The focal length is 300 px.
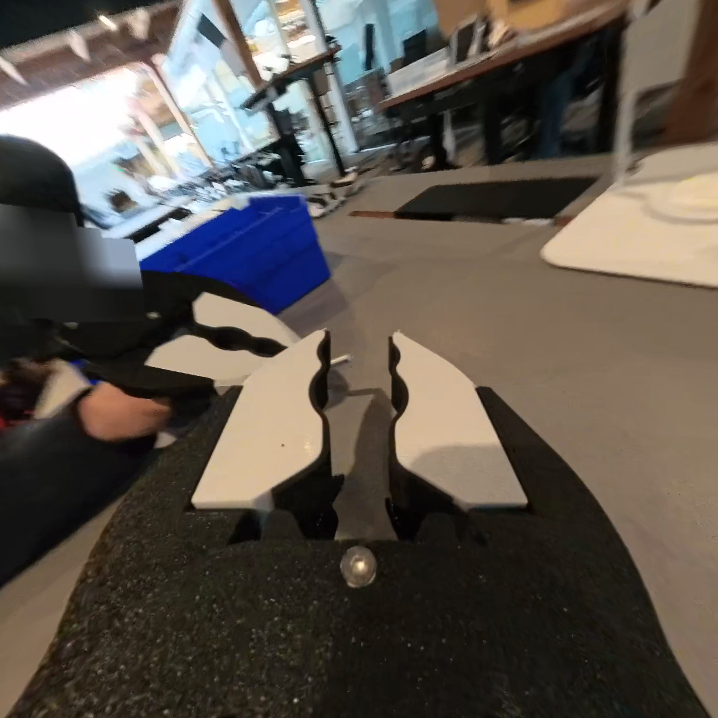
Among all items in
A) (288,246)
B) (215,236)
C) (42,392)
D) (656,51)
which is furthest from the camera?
(656,51)

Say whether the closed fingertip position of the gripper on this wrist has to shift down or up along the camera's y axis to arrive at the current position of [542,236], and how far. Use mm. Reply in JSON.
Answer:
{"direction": "up", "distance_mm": 110}

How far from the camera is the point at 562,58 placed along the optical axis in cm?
115.6

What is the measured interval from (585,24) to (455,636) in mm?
1698

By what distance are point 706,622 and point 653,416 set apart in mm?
82

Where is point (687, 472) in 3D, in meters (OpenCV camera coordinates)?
(0.141, 0.048, 0.129)

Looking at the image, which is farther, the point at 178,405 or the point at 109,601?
the point at 178,405

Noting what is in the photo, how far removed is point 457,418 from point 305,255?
331 millimetres

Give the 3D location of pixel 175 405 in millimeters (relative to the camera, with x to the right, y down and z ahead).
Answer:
(-129, 32, 211)

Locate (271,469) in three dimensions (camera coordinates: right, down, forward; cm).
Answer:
(-2.0, 2.5, 6.8)

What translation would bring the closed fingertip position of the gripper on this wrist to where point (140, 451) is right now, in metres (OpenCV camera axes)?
(-0.187, 0.088, 0.113)

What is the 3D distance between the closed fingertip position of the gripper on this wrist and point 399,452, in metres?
0.078

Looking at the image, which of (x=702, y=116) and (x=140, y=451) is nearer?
(x=140, y=451)

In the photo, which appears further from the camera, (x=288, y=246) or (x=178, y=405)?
(x=288, y=246)

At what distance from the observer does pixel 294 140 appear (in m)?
3.822

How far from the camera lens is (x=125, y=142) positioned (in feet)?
16.403

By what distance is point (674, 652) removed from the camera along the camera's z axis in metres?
0.098

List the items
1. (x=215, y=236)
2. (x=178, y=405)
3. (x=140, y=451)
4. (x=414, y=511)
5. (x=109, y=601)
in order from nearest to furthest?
(x=109, y=601) < (x=414, y=511) < (x=178, y=405) < (x=140, y=451) < (x=215, y=236)

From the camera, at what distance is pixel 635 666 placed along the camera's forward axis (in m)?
0.041

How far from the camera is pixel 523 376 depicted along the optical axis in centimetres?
19.2

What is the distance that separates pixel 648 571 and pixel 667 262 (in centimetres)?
20.7

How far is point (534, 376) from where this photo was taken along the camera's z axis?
0.619ft

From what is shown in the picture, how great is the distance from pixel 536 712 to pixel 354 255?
43.6cm

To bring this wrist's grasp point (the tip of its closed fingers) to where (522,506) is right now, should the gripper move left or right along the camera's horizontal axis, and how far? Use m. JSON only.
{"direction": "right", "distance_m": 0.033}

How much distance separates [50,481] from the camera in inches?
8.78

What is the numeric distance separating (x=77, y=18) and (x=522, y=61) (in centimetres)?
468.0

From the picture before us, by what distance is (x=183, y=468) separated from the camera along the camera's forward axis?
68 millimetres
